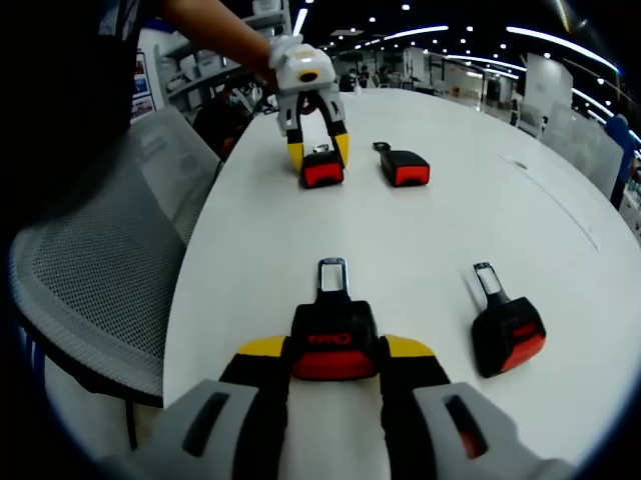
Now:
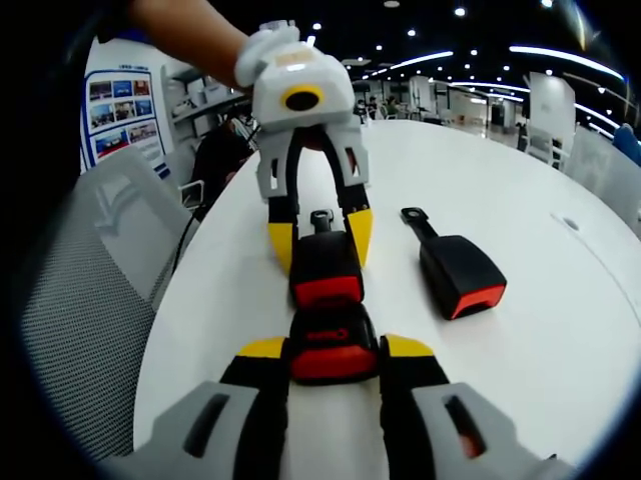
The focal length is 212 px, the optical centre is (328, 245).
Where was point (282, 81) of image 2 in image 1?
[299, 67]
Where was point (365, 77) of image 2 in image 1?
[357, 47]
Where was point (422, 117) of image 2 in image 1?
[414, 87]
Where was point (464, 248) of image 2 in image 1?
[407, 154]
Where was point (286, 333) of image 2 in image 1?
[302, 195]
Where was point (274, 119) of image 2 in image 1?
[291, 86]
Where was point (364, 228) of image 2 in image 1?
[344, 142]
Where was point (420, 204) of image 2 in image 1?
[386, 140]
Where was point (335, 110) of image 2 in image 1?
[324, 81]
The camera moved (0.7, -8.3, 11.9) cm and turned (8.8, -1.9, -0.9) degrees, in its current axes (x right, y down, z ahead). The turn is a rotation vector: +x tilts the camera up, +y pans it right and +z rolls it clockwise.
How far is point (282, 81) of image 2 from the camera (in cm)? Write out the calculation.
Match in image 1: (299, 67)
Lens distortion: too large to triangulate
Depth ≈ 10.1 cm
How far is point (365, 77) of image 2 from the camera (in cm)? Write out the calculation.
Match in image 1: (357, 47)
Lens distortion: too large to triangulate
Depth ≈ 492.4 cm
